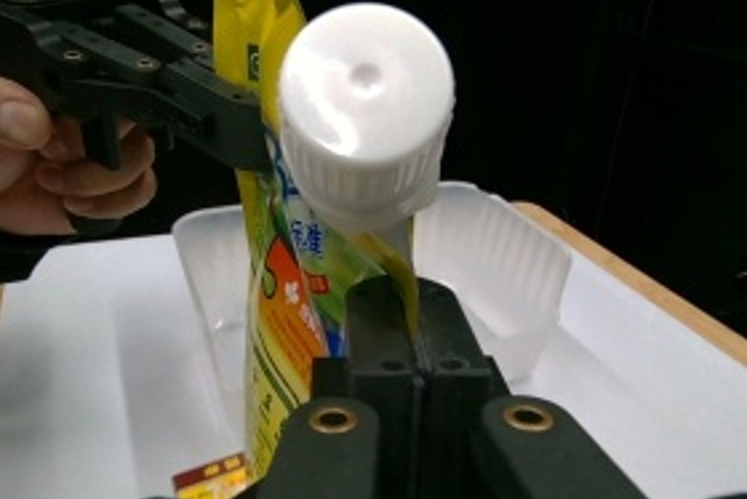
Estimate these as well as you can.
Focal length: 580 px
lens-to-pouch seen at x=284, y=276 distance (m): 0.175
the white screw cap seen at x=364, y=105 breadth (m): 0.025
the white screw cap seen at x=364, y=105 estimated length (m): 0.035
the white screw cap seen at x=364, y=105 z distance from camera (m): 0.085
